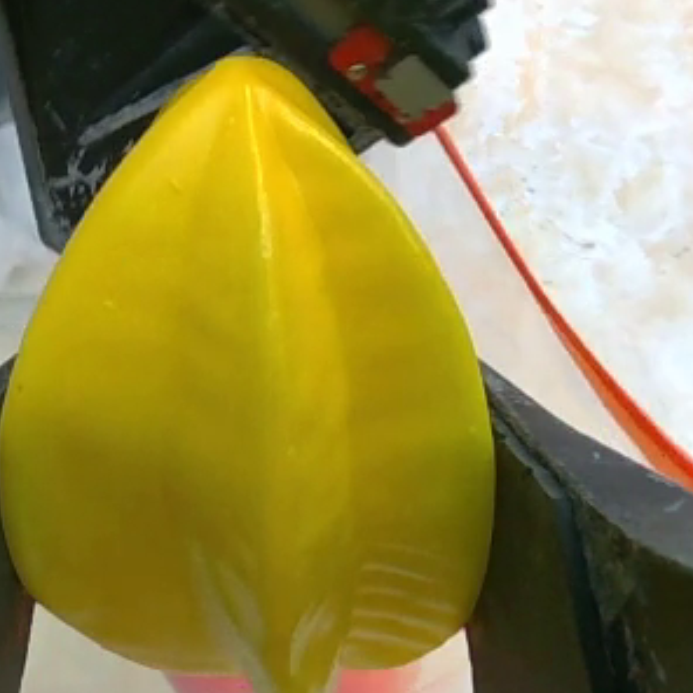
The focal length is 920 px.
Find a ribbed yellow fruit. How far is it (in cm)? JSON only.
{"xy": [246, 446], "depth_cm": 10.2}
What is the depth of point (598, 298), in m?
0.414
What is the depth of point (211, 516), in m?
0.105
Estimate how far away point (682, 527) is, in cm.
7.9
